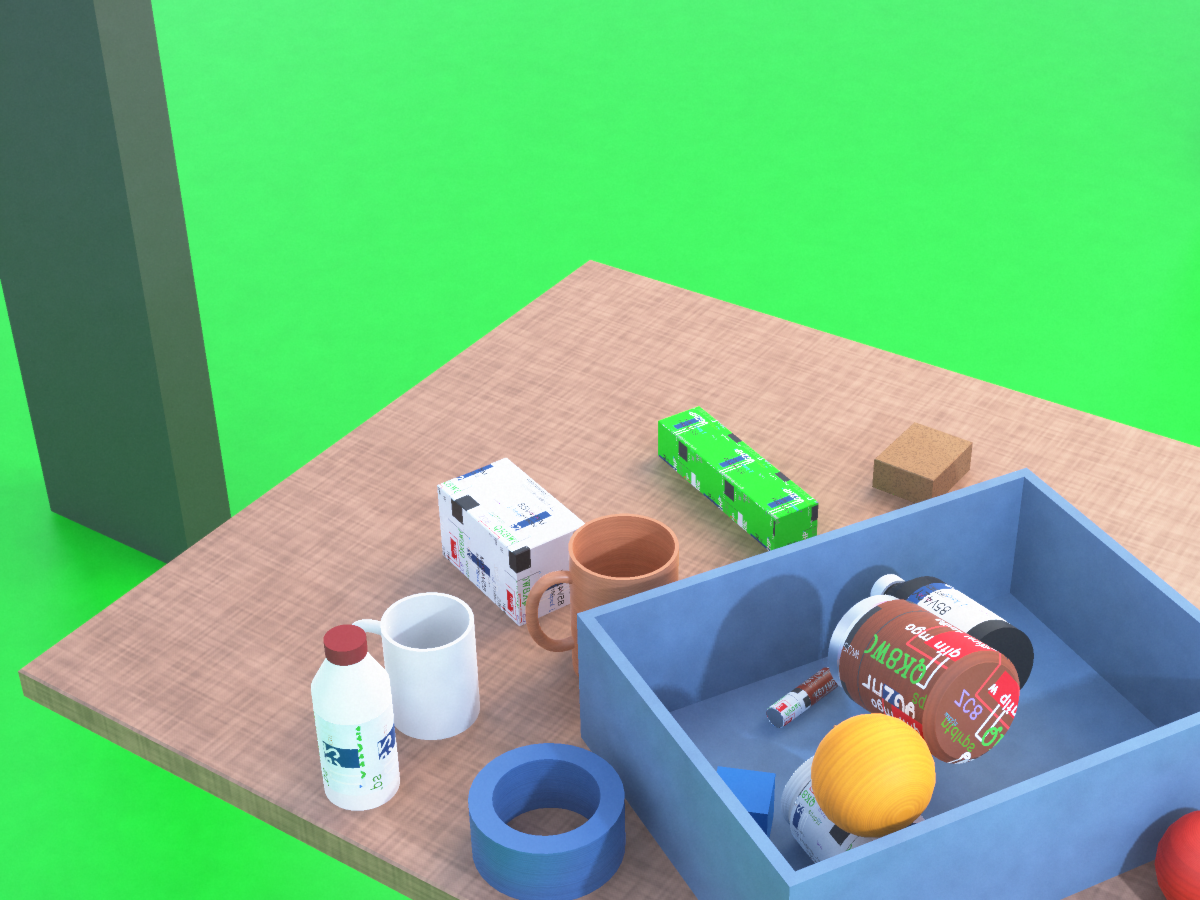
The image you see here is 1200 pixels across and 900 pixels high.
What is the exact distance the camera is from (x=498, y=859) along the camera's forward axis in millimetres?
1333

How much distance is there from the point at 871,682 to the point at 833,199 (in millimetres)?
2766

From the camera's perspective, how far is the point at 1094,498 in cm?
172.5

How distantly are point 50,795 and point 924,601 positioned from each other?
1.550 meters

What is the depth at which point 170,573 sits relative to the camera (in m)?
1.661

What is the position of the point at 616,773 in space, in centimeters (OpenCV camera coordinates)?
(1.2, 22.9, 137.8)

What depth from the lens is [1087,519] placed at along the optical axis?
1.497m

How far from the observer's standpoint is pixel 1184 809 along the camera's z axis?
4.426ft

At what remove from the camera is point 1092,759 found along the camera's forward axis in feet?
4.190

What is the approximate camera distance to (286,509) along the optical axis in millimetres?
1735

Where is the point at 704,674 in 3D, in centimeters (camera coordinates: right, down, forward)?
(8.0, 17.2, 149.4)

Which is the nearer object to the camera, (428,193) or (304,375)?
(304,375)

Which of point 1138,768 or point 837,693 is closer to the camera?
point 1138,768

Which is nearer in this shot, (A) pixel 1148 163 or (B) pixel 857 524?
(B) pixel 857 524

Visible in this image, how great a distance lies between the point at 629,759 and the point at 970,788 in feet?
0.829

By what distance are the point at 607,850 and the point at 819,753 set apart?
0.178m

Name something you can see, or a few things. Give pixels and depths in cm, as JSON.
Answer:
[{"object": "box", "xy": [737, 479], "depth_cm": 169.1}]

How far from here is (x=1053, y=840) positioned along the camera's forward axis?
1.295 meters
